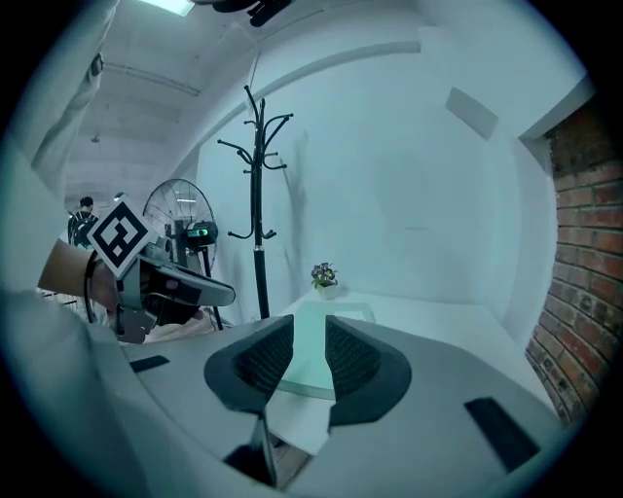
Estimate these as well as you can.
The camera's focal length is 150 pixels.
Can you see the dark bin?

No.

What is the depth value of the spot at (438,178)? No need to be exact.

Its depth is about 449 mm.

Where in the image can you see the white table? Write missing for anything that's not in the picture.

(440,313)

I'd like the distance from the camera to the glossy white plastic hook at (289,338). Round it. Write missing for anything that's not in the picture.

missing

